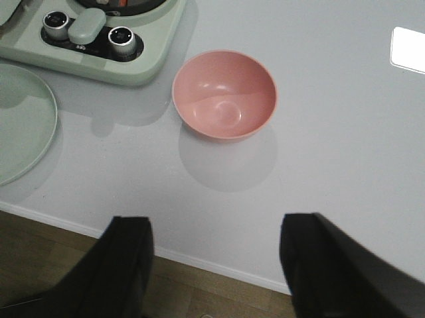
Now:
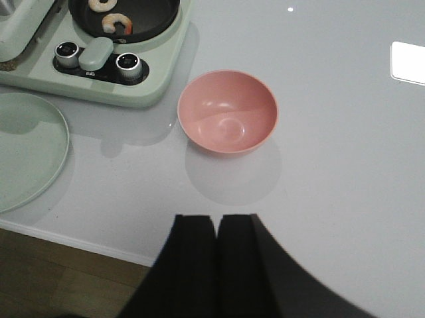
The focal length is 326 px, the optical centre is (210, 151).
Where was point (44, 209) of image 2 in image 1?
[30, 188]
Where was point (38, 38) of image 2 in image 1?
[26, 6]
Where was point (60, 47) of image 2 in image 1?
[49, 17]
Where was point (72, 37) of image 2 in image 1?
[62, 6]
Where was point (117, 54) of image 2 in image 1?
[110, 27]
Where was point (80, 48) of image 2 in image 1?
[70, 18]
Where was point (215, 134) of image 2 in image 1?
[210, 118]
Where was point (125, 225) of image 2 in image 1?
[114, 208]
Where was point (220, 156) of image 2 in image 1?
[214, 140]
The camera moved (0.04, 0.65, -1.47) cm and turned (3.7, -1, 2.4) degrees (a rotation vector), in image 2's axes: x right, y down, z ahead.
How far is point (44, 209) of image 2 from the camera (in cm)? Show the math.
In image 1: (30, 188)
Lens distortion: small
With the camera's turn undone = (30, 188) rotated by (-3.7, 1, -2.4) degrees = (38, 216)
Parallax in y = 216 - 209 = 7 px, too small to triangulate
Depth ~ 41.8 cm
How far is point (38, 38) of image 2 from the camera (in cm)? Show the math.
In image 1: (26, 6)
Lens distortion: small
With the camera's turn undone = (26, 6) rotated by (-3.7, 1, -2.4) degrees = (33, 39)
Parallax in x = 33 - 38 = -5 px, too small to triangulate
Depth ~ 47.4 cm
